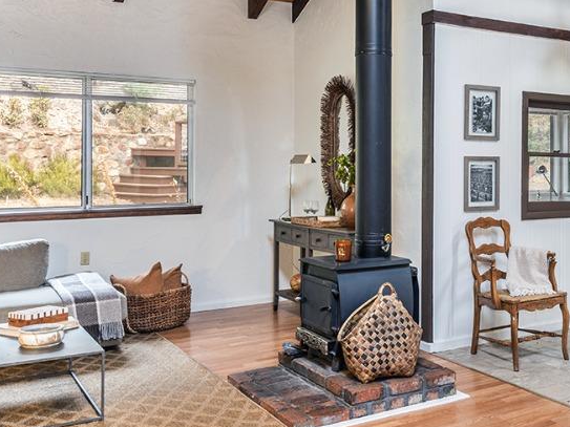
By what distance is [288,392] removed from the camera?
14.1 feet

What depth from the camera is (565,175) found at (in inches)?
222

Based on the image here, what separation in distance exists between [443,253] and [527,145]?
3.80 feet

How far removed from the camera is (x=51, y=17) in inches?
252

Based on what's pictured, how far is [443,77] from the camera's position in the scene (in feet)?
16.4

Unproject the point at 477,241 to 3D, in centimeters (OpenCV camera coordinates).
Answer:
(150, 21, 522)

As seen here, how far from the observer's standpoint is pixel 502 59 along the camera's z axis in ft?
17.0

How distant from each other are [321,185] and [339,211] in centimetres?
55

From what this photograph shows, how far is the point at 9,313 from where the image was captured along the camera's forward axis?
5295mm

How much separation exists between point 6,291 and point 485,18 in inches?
164

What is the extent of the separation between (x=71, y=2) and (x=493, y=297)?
4404 mm

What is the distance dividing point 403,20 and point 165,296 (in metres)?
2.98

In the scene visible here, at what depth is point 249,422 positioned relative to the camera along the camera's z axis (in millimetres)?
3993

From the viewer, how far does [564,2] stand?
542 cm

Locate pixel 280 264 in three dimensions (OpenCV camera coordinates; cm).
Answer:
(3, 49, 719)

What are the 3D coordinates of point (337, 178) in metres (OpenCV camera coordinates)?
(0.50, -0.31, 6.04)

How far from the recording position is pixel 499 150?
525 centimetres
